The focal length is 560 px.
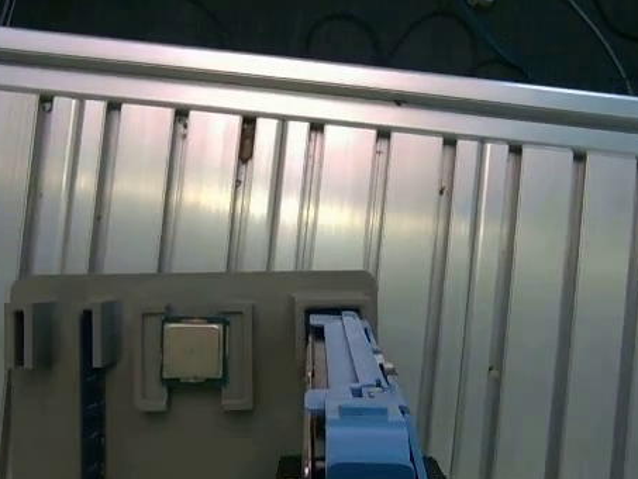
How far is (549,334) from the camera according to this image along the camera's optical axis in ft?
1.084

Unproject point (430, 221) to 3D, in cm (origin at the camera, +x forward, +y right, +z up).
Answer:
(33.3, 6.6, 1.0)

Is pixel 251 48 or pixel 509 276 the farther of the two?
pixel 251 48

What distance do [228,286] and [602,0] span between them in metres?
1.277

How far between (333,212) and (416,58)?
0.984m

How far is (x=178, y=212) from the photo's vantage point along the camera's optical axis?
0.328 meters

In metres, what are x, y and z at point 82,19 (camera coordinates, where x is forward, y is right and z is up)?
(1.196, -0.502, 0.467)

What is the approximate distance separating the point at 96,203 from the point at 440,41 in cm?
105.8

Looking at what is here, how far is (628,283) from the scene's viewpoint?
0.336 m

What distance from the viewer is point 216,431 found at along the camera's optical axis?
30.9 cm

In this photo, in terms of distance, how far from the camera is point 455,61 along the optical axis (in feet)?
4.012

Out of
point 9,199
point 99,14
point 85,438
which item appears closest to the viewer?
point 85,438

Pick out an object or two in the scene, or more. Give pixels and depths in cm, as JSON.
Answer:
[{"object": "disk", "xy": [358, 455], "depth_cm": 11.9}, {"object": "rail", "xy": [292, 69], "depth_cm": 33.5}, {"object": "small processor chip", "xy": [193, 350], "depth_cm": 30.2}, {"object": "fixture", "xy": [265, 307], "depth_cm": 31.6}]

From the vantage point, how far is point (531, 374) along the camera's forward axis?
32.8cm

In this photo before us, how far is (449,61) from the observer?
1.222m

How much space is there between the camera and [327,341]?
0.693ft

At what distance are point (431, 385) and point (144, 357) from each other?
6.52 inches
